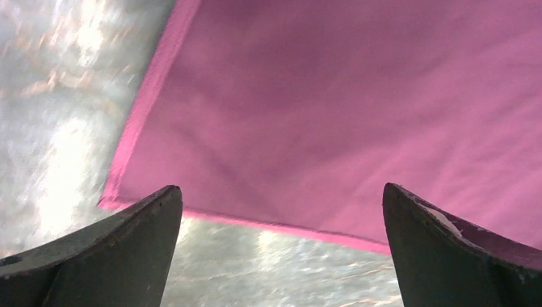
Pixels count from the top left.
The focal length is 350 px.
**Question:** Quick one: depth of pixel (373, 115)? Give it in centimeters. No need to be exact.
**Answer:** 19 cm

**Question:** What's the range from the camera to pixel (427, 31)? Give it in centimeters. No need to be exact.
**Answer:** 16 cm

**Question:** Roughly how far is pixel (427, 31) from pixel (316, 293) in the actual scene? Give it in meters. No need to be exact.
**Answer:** 0.25 m

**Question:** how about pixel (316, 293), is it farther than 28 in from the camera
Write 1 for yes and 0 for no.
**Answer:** 0

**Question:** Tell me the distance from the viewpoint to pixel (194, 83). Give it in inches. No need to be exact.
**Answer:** 6 in

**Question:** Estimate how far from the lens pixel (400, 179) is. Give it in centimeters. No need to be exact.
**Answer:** 23 cm

